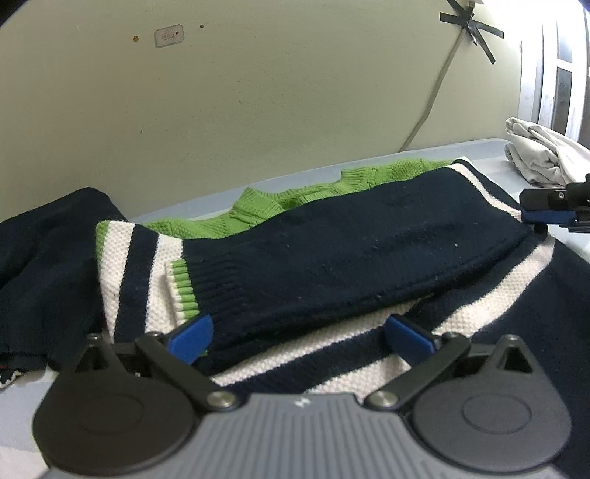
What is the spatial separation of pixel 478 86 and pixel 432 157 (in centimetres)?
21.7

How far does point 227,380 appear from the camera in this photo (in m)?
0.125

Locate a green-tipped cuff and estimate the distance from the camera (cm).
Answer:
(183, 291), 14.7 cm

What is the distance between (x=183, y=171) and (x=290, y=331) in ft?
0.841

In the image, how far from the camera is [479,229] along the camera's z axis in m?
0.181

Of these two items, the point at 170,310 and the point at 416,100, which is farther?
the point at 416,100

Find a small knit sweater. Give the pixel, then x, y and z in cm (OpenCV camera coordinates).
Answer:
(332, 254), at (1.9, 0.0, 16.7)

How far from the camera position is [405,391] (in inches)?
2.52

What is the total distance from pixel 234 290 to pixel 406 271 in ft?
0.322

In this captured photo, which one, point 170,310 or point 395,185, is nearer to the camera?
point 170,310

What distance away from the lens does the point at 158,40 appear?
0.199 meters

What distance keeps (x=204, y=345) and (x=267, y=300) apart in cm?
4.0

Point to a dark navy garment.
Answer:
(41,265)

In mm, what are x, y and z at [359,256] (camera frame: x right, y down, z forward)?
(35, 1, 164)

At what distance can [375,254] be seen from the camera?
0.538ft

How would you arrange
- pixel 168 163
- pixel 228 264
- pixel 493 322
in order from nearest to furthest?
pixel 493 322
pixel 228 264
pixel 168 163

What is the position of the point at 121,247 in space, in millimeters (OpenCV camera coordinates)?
(-123, -5, 162)

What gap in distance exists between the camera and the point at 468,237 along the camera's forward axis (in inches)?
6.94

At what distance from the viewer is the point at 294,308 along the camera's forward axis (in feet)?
0.438

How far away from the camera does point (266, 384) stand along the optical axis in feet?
0.403
